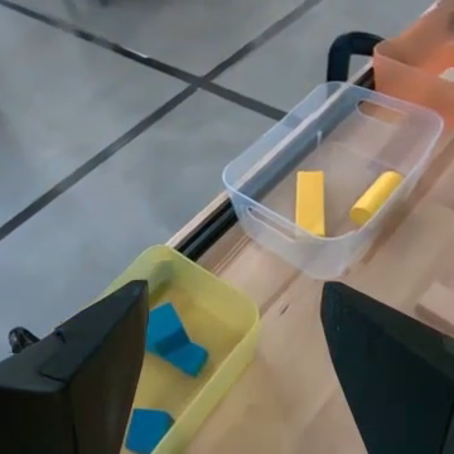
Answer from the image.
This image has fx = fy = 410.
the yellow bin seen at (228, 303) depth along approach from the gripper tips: 8.8 inches.
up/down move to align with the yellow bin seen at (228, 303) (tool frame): 5.1 inches down.
